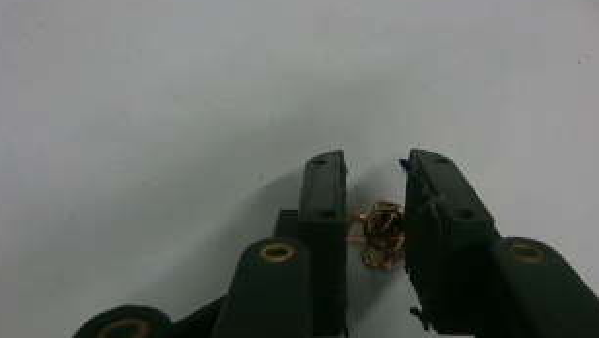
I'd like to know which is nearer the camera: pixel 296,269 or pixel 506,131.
pixel 296,269
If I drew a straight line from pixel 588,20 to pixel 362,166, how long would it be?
10.3cm
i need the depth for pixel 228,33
13.9cm
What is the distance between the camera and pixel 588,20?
14.3cm
